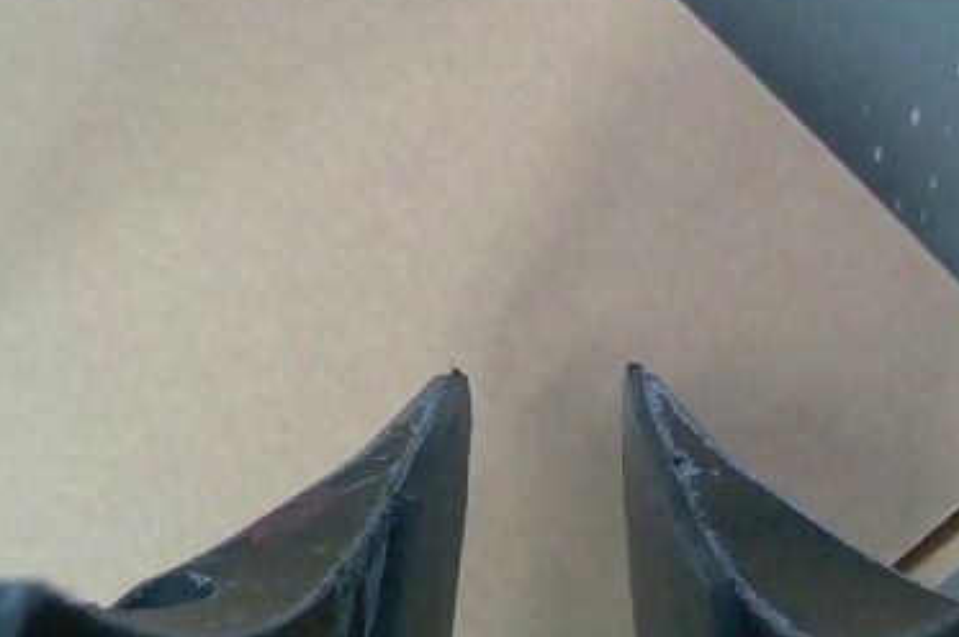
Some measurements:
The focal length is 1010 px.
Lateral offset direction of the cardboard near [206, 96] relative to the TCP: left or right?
left
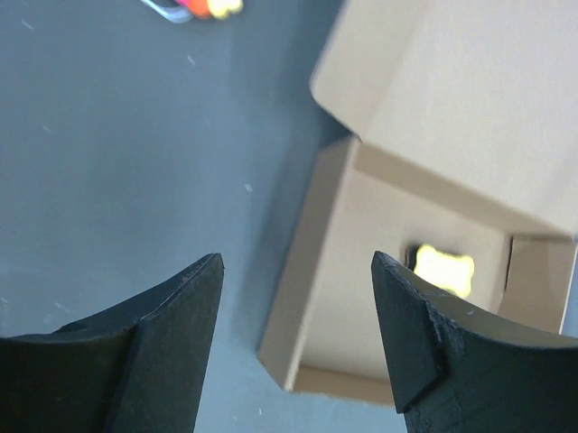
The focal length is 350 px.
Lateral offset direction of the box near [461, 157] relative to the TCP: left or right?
right
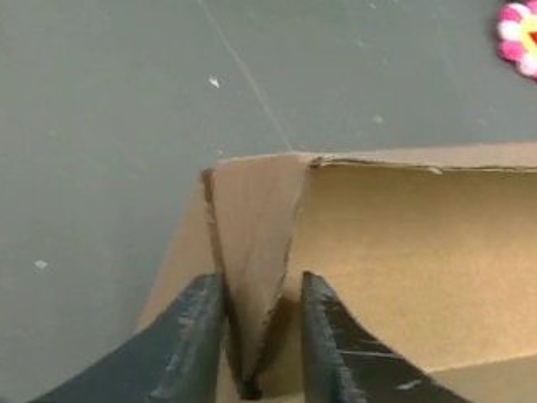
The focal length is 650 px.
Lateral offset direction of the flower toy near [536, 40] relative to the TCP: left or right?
right
